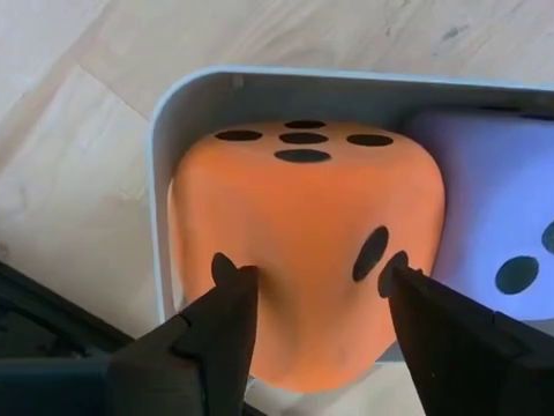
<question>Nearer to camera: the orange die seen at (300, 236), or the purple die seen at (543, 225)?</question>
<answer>the orange die</answer>
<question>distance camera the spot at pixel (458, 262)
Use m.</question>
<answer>0.133 m</answer>
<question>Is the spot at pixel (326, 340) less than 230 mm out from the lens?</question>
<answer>yes</answer>
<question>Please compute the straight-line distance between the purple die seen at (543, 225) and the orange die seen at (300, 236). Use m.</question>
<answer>0.091 m</answer>
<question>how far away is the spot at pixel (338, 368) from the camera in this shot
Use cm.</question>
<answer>11.6 cm</answer>
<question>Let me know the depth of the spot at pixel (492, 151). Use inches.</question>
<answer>4.7 in</answer>
